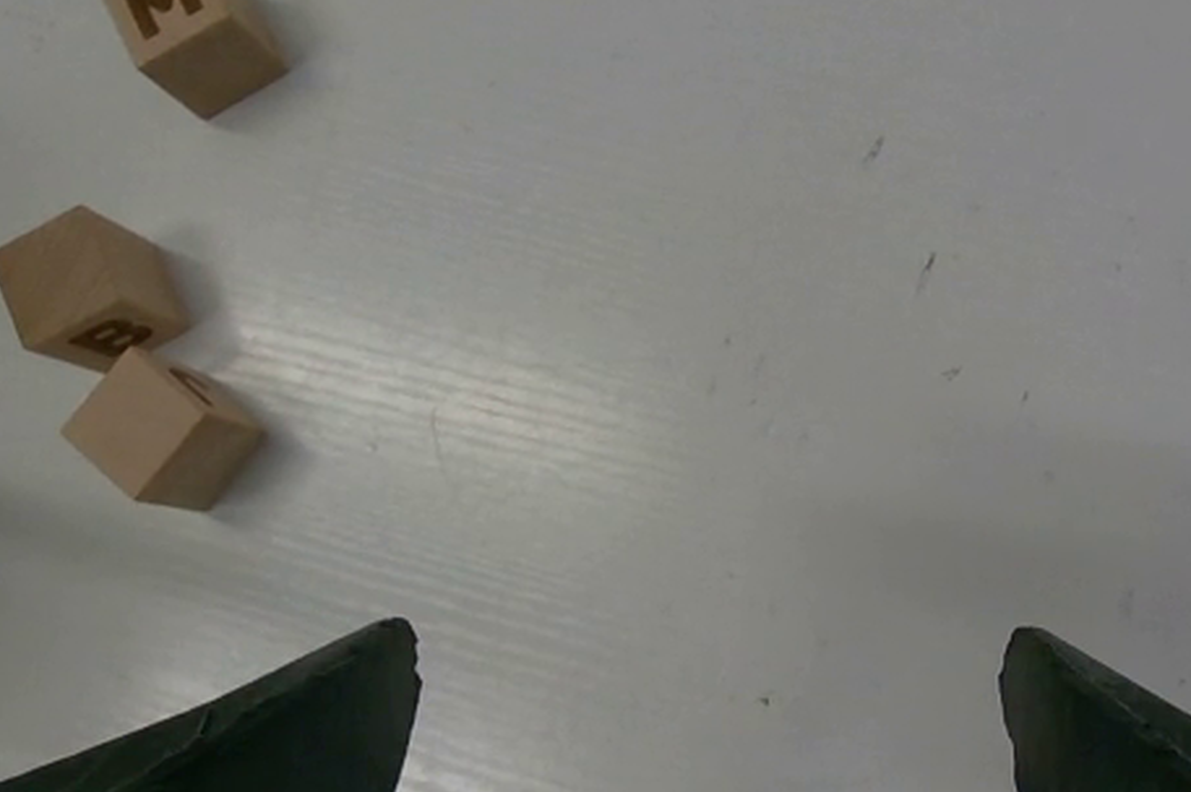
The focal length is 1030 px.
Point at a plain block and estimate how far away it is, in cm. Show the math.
Position in the image: (87, 290)
Edges: (13, 325), (162, 254)
Size in pixels = √((162 − 13)² + (325 − 254)²) = 165 px
True size ≈ 4.2 cm
Distance = focal length × true size / size in pixels = 1030 × 4.2 / 165 = 26.2 cm
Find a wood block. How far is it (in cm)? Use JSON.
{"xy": [191, 29], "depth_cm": 26.7}
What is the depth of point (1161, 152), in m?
0.268
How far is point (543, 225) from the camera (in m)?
0.283
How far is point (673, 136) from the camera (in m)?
0.282
